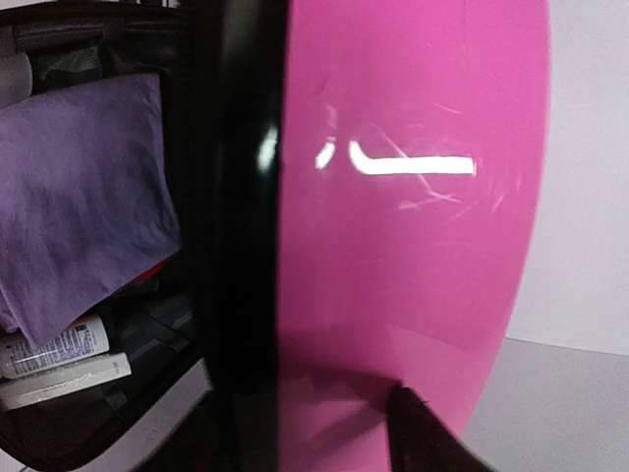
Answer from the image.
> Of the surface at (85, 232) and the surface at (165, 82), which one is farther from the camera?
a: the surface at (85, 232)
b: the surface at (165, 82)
b
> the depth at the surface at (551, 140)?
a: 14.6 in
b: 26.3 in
a
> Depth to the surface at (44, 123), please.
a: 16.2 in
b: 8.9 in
b
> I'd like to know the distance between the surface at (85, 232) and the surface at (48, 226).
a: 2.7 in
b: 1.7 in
b
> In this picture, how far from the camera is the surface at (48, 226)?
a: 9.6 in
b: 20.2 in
a
